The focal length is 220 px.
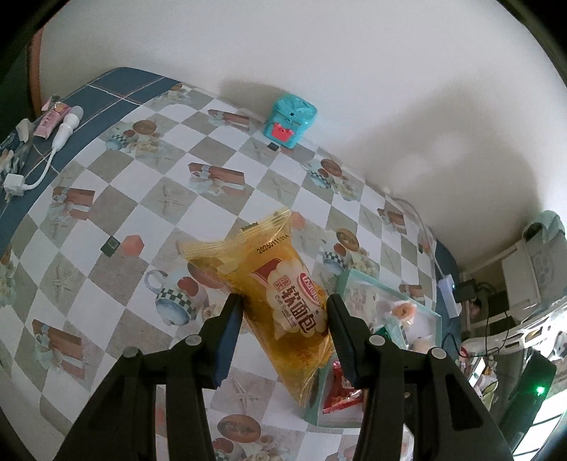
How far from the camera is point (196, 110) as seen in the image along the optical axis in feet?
1.202

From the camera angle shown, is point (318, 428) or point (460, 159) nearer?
point (318, 428)

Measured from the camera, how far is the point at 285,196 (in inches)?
14.04

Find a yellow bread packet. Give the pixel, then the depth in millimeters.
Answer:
[280, 301], 103 millimeters

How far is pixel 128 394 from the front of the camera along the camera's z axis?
0.141 ft

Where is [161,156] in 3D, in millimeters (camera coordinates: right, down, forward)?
(-195, -140, 289)

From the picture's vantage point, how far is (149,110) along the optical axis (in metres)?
0.316

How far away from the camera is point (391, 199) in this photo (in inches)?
19.08

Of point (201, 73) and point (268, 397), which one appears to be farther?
point (201, 73)

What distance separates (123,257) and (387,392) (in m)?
0.279

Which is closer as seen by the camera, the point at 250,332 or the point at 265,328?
the point at 265,328

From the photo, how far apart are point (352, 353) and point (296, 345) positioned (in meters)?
0.039

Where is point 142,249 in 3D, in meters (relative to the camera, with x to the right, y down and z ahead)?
(-0.172, 0.007, 0.227)

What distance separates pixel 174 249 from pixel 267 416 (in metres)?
0.236

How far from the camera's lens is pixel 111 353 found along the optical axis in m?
0.161

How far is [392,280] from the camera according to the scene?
1.257 feet

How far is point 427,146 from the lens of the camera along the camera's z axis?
36.9 centimetres

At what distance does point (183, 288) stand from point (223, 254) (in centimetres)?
15.1
